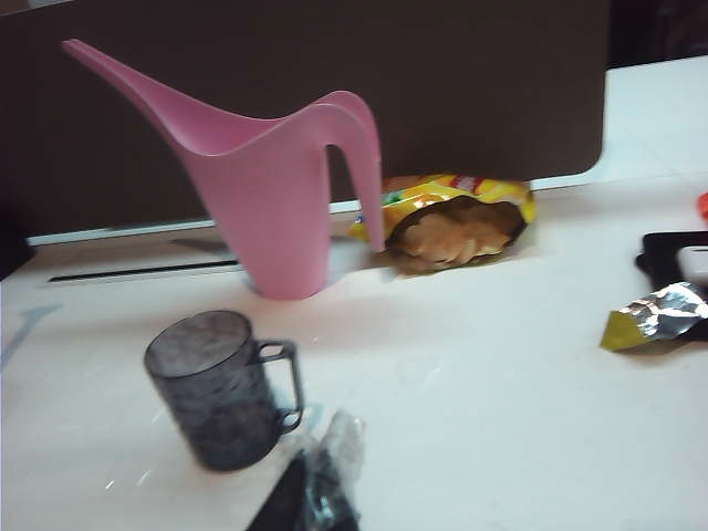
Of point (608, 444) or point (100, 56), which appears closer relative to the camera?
point (608, 444)

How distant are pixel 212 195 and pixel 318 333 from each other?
0.17 m

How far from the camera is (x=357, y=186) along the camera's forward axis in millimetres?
499

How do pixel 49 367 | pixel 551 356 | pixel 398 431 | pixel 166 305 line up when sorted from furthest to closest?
pixel 166 305, pixel 49 367, pixel 551 356, pixel 398 431

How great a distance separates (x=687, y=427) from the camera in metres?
0.34

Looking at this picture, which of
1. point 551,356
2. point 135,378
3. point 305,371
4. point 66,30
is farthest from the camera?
point 66,30

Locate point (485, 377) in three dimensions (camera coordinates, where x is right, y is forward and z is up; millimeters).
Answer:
(103, 418, -95)

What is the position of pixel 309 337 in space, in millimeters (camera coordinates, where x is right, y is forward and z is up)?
(-52, 509, -75)

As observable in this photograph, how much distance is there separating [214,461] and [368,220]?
0.27 meters

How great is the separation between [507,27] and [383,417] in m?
0.47

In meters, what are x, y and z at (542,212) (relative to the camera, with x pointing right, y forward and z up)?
(0.239, 0.663, 0.067)

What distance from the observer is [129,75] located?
0.53 meters

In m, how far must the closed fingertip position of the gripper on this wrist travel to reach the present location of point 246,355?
0.27

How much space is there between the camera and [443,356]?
45.0cm

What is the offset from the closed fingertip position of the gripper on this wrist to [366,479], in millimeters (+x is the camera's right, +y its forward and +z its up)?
(13, 257, -113)

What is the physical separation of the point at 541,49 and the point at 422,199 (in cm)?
23.1

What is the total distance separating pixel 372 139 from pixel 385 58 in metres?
0.20

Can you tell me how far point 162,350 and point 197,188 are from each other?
20.8 cm

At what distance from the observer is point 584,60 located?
606 mm

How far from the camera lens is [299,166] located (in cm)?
48.1

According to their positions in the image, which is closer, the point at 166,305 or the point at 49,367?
the point at 49,367

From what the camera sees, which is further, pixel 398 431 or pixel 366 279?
pixel 366 279

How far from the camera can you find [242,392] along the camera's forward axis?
0.35 m

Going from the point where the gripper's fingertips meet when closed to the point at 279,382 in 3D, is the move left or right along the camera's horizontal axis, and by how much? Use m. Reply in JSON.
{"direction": "left", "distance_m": 0.065}

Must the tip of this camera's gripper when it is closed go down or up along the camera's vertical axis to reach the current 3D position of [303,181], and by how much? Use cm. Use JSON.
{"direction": "up", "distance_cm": 11.8}

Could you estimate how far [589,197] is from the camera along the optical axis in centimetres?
68.0

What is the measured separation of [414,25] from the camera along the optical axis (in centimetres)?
60.7
